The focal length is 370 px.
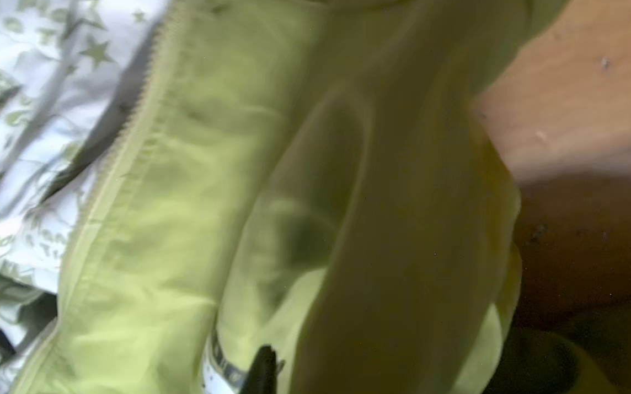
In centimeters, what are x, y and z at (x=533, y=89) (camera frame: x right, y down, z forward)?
(8.1, -3.8, 13.7)

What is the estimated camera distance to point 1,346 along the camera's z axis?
28.1 cm

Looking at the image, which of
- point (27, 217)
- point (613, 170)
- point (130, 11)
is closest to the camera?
point (613, 170)

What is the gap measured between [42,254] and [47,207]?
2.7cm

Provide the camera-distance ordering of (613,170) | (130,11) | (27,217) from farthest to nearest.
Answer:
(27,217), (130,11), (613,170)

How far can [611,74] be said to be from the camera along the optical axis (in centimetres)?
12.7

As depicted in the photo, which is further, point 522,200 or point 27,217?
point 27,217

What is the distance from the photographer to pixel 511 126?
145mm

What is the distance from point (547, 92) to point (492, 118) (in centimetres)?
2.0

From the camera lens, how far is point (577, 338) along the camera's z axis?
164 mm

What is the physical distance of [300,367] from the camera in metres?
0.081

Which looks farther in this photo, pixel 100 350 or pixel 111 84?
pixel 100 350

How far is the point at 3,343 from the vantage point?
280 millimetres

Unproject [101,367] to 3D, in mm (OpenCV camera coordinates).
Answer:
(-122, 89, 217)

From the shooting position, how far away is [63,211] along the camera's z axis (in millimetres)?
195

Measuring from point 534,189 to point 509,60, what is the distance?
5.1 centimetres

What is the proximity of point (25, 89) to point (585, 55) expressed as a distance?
0.247m

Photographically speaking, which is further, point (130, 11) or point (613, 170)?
point (130, 11)

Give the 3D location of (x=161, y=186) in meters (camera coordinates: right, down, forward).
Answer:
(-0.071, -0.005, 0.168)

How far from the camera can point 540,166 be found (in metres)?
0.149

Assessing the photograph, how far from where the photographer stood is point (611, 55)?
125mm

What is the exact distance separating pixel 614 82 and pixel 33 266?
0.291 metres

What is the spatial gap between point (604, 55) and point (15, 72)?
10.06 inches
